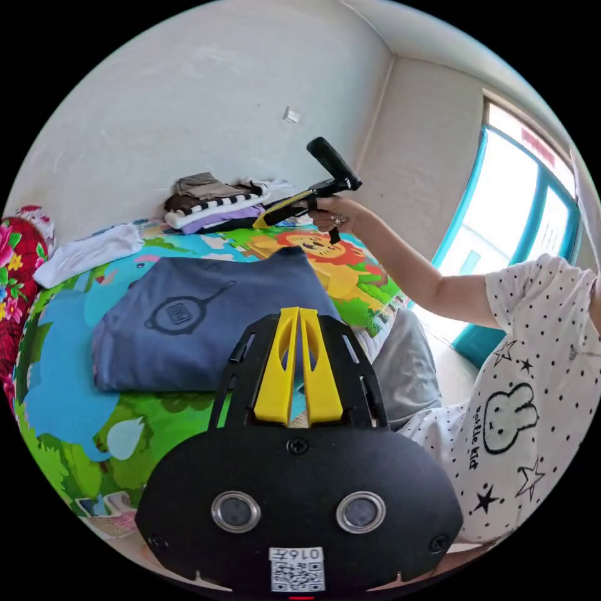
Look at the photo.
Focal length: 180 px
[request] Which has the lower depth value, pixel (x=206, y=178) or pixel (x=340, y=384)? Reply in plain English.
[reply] Pixel (x=340, y=384) is closest.
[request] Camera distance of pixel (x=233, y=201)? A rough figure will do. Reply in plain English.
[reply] Depth: 63 centimeters.
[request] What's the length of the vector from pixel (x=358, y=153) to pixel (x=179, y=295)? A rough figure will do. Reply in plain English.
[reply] Looks like 191 centimeters.
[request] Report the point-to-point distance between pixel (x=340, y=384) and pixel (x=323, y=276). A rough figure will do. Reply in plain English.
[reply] It comes to 44 centimeters.
